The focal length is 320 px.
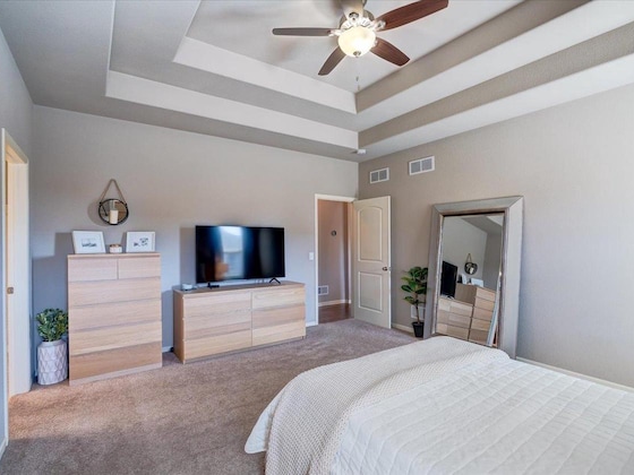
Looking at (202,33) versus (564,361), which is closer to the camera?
(202,33)

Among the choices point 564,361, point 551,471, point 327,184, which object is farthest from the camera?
point 327,184

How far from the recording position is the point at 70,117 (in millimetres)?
3306

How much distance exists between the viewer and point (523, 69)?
3.06 metres

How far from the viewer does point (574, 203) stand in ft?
10.8

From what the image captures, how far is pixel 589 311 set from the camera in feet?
10.5

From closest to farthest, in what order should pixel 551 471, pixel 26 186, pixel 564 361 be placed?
pixel 551 471, pixel 26 186, pixel 564 361

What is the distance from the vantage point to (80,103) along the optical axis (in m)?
3.12

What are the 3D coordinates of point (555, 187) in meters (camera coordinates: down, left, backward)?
(-0.51, -2.41, -3.42)

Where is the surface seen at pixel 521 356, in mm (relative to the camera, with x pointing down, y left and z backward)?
(1312, -2230, -3667)

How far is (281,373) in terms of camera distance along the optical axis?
10.7 feet

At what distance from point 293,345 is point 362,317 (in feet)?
5.50

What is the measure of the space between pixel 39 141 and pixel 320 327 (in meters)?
4.19

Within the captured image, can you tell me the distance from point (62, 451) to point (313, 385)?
69.5 inches

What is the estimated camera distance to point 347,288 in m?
7.23

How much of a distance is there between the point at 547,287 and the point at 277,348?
3054mm

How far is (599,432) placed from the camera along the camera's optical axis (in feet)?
4.35

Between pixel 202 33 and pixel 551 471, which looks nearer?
pixel 551 471

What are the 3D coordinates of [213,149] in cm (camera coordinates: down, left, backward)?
(-116, 139, -422)

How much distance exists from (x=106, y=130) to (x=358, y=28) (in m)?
2.93

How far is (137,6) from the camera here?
6.85 feet

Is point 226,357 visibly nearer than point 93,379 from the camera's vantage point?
No

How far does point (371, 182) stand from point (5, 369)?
16.2 ft
